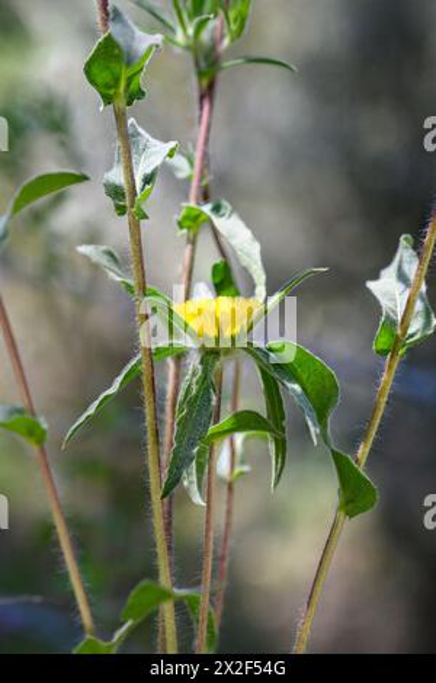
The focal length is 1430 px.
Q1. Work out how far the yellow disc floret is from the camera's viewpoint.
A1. Roughly 29.8 cm

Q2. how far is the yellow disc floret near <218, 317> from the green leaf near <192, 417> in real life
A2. Roughly 2.4 cm

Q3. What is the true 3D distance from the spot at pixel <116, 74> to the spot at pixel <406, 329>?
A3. Roughly 7.9 cm

